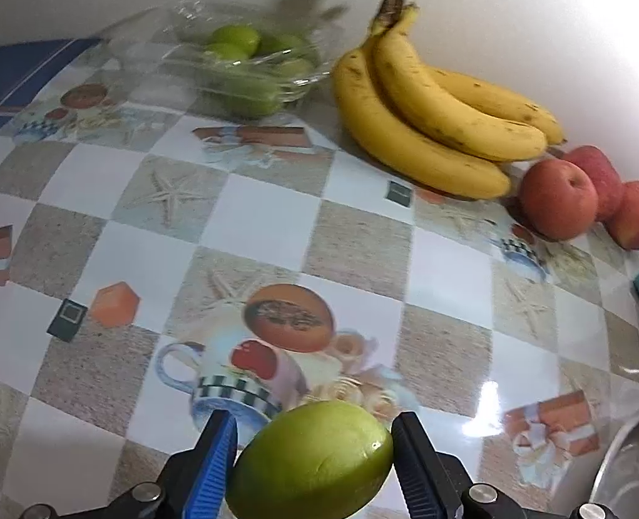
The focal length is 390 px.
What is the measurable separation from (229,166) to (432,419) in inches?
8.66

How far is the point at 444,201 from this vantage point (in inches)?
11.79

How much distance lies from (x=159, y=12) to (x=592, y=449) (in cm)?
55.3

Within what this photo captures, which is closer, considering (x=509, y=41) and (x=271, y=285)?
(x=271, y=285)

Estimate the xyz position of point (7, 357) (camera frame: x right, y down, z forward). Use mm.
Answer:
(-191, 52, 172)

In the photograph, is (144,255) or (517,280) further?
(517,280)

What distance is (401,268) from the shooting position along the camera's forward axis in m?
0.252

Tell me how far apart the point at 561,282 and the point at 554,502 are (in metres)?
0.180

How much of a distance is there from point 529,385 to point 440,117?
204 mm

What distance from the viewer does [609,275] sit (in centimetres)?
31.1

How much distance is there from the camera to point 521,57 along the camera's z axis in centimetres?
32.0

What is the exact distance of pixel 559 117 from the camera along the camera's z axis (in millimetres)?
351

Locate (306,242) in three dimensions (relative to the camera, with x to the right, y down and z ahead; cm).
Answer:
(-0.8, -1.1, 25.0)

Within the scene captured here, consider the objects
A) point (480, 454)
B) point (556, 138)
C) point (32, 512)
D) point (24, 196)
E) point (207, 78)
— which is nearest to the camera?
point (32, 512)

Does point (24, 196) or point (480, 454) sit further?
point (24, 196)

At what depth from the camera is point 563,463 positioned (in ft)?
0.661

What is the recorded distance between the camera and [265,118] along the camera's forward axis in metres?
0.315

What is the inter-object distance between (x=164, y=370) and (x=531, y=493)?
0.795 ft

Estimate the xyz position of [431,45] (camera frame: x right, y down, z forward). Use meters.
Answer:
(0.113, -0.222, 0.338)

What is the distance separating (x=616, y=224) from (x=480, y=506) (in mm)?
416

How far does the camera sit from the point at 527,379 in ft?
0.751

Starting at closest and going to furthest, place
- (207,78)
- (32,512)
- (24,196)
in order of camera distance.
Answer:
(32,512) → (24,196) → (207,78)

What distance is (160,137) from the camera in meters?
0.278
